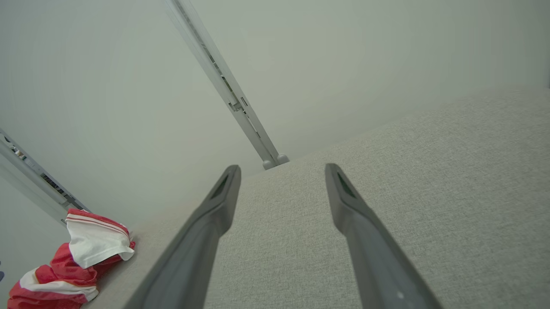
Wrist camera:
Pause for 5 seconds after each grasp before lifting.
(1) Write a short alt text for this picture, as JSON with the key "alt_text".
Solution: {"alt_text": "Wrist camera view of two gripper fingers above a pale speckled surface, with crumpled red and white fabric at the lower left"}
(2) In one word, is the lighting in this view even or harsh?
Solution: Even
(3) Guess how far point (270, 140) is from the lens. [cm] Round it.
Solution: 82
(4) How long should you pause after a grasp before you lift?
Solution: I should pause for 5 seconds.
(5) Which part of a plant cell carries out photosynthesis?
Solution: The chloroplast
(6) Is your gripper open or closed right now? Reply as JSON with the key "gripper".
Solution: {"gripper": "open"}
